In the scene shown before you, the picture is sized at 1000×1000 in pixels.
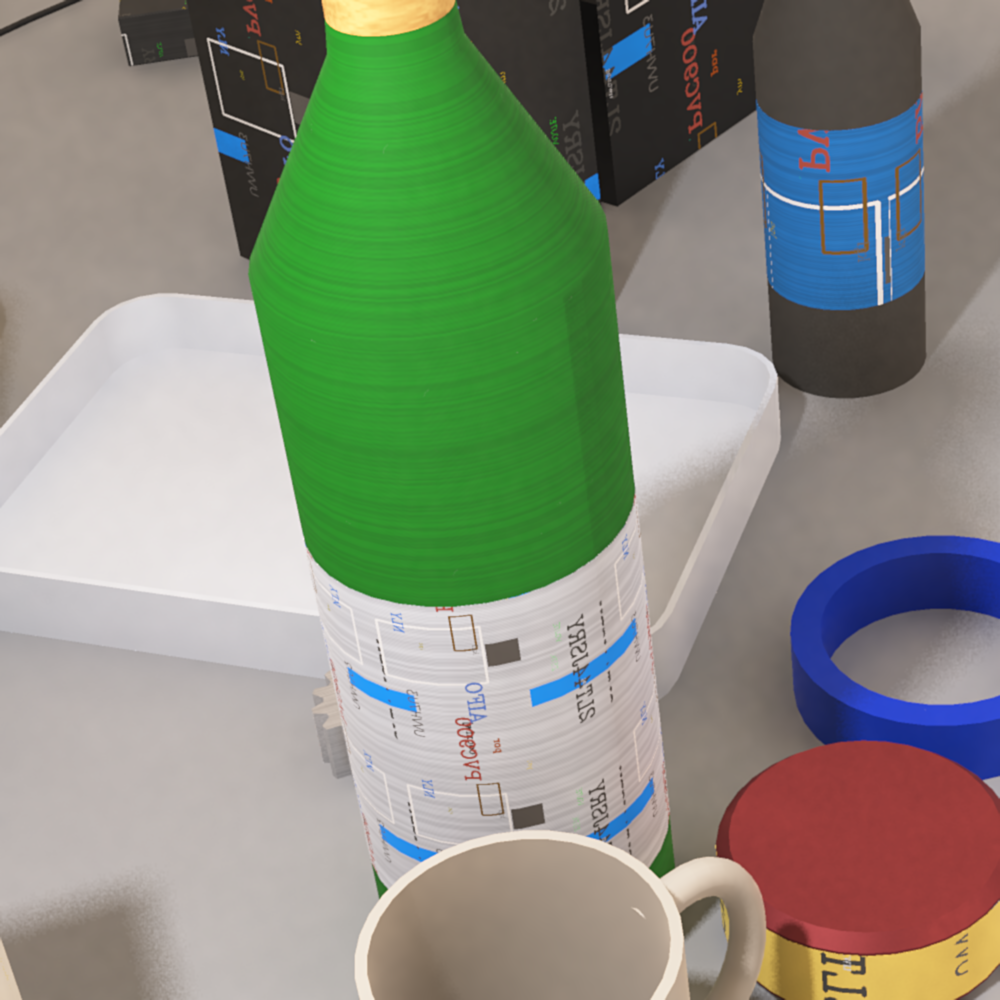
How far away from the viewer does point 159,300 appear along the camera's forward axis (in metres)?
0.984

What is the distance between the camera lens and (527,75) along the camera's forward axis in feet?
2.951

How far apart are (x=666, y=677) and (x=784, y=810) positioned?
105 millimetres

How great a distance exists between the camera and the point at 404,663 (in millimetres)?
605

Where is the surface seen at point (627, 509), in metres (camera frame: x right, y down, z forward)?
(0.033, 0.002, 0.609)

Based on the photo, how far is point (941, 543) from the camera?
79.8cm

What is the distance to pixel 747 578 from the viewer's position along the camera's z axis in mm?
834

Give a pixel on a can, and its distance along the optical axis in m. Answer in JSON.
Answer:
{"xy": [870, 872], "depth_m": 0.665}

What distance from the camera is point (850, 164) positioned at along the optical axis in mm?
855

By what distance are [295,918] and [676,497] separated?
23.1 centimetres

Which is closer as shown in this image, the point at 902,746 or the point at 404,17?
the point at 404,17

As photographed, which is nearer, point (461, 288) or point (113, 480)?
point (461, 288)

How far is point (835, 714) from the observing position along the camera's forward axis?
0.746 meters

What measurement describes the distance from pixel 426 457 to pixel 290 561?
312mm

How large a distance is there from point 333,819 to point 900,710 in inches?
7.16

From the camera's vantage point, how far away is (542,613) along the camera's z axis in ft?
1.955

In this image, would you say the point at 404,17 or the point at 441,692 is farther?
the point at 441,692

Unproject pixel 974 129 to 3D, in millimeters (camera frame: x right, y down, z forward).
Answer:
(213, -167, 1074)
